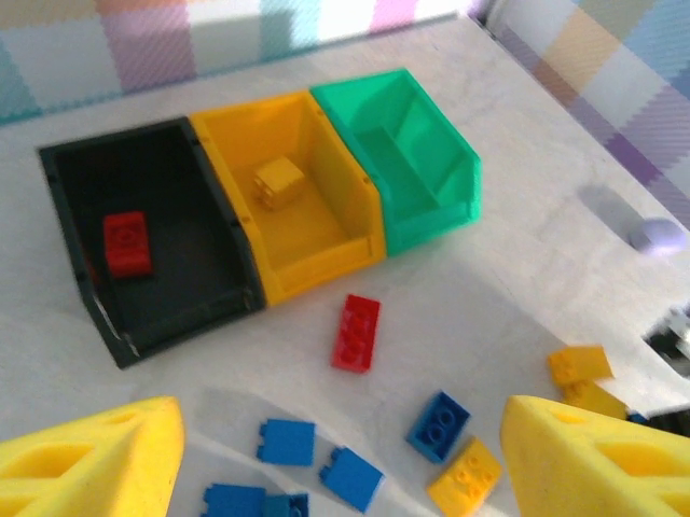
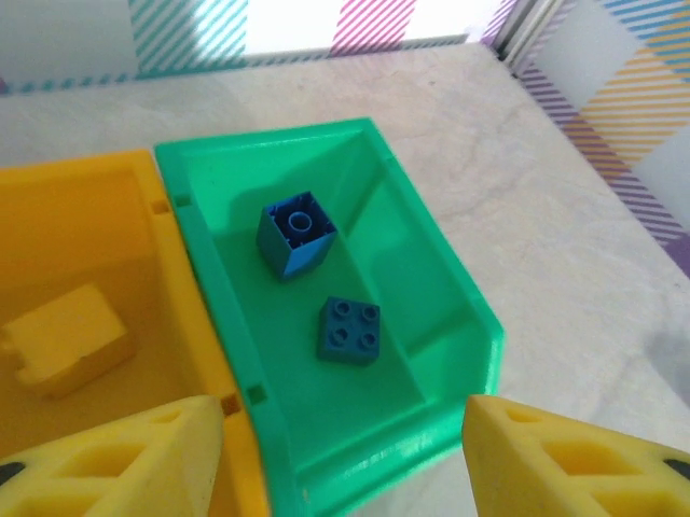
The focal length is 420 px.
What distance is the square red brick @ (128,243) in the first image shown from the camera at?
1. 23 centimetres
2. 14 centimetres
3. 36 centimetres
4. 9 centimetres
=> 3
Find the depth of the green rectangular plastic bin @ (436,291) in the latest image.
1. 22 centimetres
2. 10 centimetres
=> 1
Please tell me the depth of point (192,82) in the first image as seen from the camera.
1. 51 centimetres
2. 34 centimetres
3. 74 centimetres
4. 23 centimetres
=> 1
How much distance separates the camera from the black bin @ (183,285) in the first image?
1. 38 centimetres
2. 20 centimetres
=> 1
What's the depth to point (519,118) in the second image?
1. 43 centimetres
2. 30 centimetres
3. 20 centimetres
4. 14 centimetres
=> 1
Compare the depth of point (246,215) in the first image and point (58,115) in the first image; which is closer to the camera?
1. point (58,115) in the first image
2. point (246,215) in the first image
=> 2
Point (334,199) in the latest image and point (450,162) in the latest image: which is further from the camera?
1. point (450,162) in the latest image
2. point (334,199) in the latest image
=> 1
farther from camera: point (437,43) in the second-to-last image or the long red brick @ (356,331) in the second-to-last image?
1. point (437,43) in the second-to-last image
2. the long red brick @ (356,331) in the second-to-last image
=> 1
